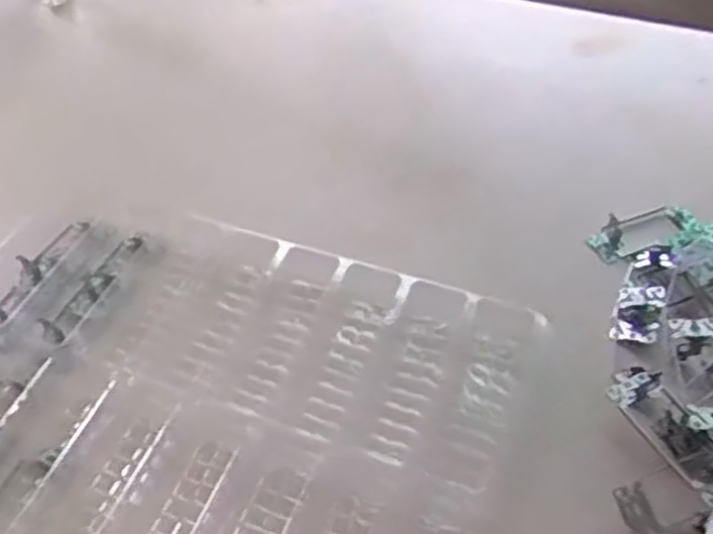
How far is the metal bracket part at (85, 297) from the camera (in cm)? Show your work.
Edge pixels: (43, 335), (144, 240)
Real size ≈ 11.1 cm
Apparent size = √((144 - 43)² + (335 - 240)²) = 139 px
Focal length ≈ 800 px
Depth = focal length × real size / apparent size = 800 × 11.1 / 139 = 63.9 cm
